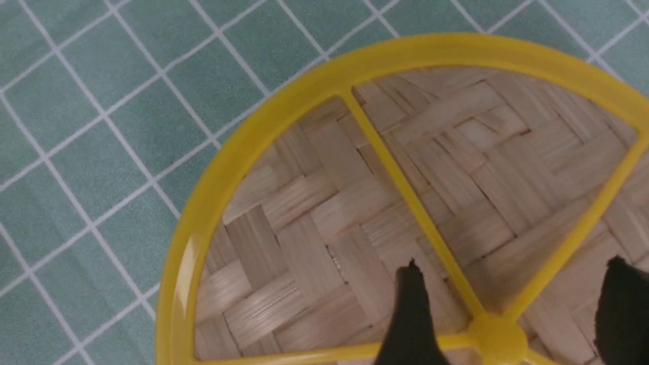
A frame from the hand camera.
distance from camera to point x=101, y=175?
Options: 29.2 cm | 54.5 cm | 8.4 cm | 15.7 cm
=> 29.2 cm
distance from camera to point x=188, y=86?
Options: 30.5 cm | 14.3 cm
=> 30.5 cm
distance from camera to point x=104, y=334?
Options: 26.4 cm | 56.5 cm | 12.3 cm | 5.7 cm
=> 26.4 cm
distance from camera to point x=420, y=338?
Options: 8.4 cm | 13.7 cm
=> 8.4 cm
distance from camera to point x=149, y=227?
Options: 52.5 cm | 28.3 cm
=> 28.3 cm
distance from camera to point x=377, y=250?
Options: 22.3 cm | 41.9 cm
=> 22.3 cm
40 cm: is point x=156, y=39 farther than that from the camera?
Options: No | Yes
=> No
